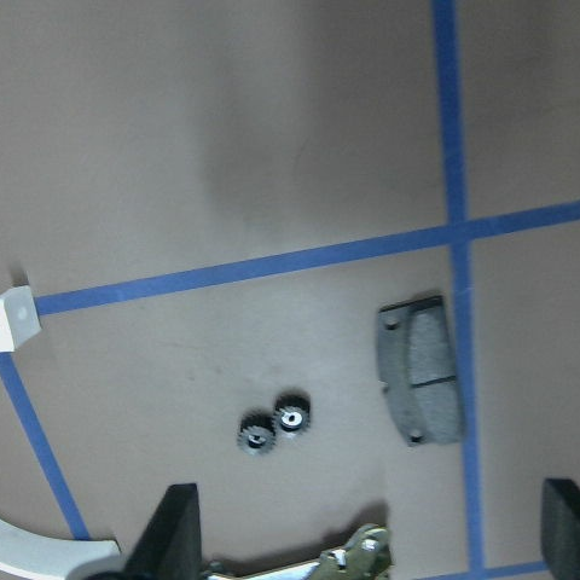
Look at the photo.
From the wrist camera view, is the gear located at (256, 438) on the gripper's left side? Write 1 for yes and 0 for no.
1
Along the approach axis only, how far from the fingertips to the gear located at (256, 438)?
15.0 cm.
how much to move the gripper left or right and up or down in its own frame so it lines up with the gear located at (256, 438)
5.1 cm to the left, 4.2 cm down.
